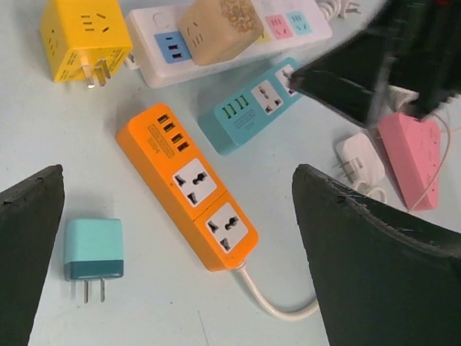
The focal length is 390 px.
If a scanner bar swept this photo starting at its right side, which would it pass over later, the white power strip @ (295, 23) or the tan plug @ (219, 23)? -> the tan plug
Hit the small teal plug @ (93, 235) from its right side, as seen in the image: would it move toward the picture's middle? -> no
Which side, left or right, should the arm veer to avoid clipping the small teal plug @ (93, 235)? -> right
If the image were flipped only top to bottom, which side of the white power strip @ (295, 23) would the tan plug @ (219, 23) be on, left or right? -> left
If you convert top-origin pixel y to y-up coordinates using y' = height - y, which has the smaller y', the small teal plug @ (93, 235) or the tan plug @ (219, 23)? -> the small teal plug
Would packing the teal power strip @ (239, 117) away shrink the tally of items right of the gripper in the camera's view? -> yes
